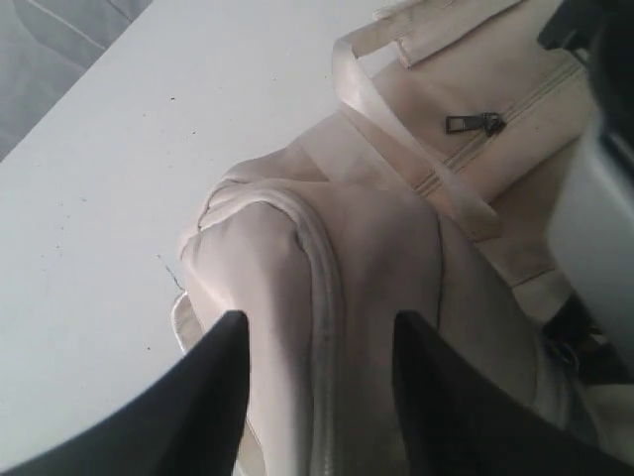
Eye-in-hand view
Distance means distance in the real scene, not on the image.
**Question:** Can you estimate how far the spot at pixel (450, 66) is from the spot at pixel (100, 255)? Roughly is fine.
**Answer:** Close to 34 cm.

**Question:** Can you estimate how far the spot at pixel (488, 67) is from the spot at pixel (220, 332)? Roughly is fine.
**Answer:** Close to 31 cm.

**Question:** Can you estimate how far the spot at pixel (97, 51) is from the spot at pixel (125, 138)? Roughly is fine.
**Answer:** Close to 16 cm.

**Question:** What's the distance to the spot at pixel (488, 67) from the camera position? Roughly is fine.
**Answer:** Roughly 35 cm.

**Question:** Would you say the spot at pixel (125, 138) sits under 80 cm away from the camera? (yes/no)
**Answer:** Yes

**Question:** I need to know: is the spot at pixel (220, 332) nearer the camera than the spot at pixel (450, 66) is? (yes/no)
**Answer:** Yes

